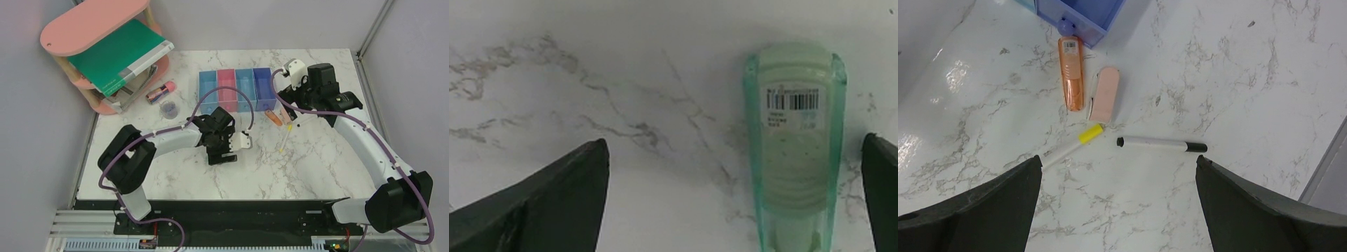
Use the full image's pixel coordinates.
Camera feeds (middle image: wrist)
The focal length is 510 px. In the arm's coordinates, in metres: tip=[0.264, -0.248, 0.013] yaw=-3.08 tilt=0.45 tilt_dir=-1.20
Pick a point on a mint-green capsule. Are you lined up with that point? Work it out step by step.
Mint-green capsule: at (795, 167)
Spot straight below the gripper: (736, 138)
Error right in the image ≈ 0.018 m
Error up in the image ≈ 0.000 m
Image right, in the arm's axes = (cos(yaw), sin(yaw)) = (cos(-3.08), sin(-3.08)) = (-0.998, -0.062)
Image up, in the arm's axes = (-sin(yaw), cos(yaw)) = (0.062, -0.998)
Move = error right * image right + error up * image up = 0.018 * (-0.998, -0.062) + 0.000 * (0.062, -0.998) = (-0.018, -0.001) m
Target = tip + move = (0.264, -0.248) + (-0.018, -0.001) = (0.246, -0.249) m
Length of the move = sqrt((-0.018)^2 + (-0.001)^2) = 0.018 m
Lined up (within 0.02 m)? 0.018 < 0.02, so yes
